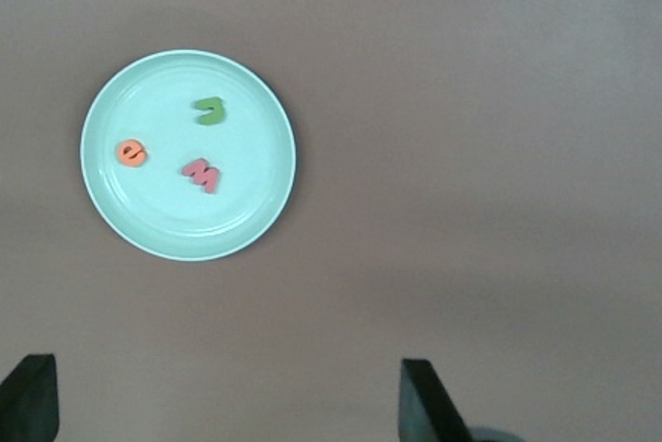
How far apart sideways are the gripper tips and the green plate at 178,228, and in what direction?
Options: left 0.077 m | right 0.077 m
left 0.077 m
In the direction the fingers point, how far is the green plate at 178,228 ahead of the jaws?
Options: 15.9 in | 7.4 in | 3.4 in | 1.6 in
15.9 in
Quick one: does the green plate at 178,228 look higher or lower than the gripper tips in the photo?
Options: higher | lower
higher
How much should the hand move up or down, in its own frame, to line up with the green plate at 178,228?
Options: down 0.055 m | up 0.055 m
down 0.055 m
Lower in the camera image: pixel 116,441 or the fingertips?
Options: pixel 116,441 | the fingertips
pixel 116,441
